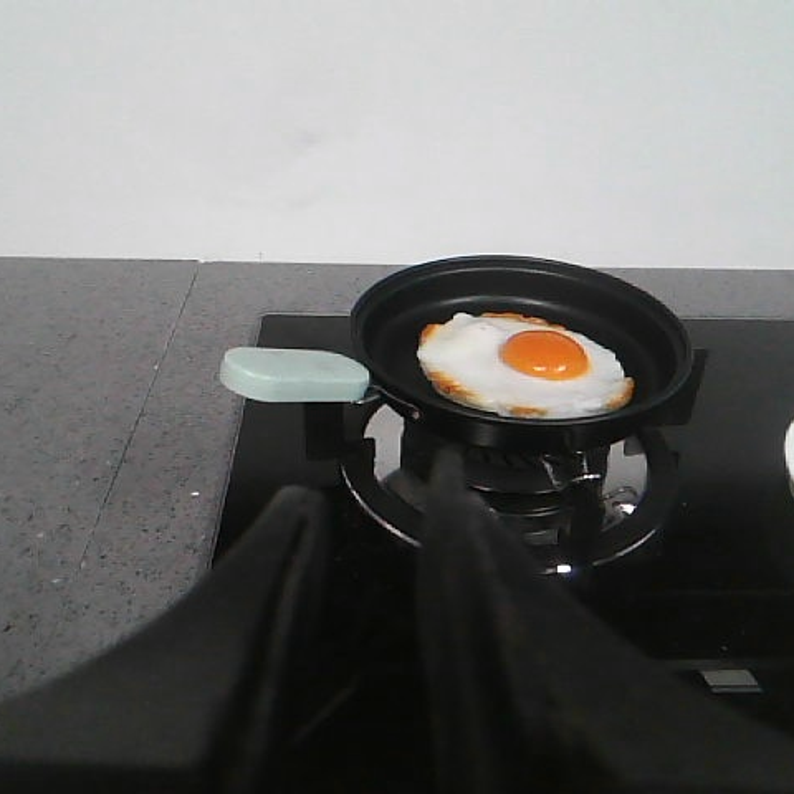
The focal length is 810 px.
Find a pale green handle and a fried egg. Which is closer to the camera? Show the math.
Pale green handle: pixel (260, 373), depth ≈ 26.5 cm
Fried egg: pixel (503, 363), depth ≈ 39.7 cm
Depths: 26.5 < 39.7
Closer to the camera: pale green handle
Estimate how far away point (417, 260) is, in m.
0.685
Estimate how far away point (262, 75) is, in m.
0.603
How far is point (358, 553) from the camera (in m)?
0.384
